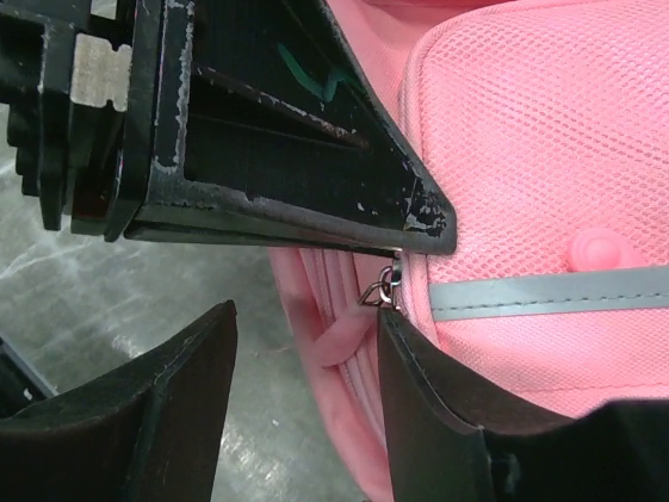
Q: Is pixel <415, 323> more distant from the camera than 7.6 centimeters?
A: Yes
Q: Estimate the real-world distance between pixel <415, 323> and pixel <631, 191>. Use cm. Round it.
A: 7
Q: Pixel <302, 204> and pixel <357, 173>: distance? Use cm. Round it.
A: 2
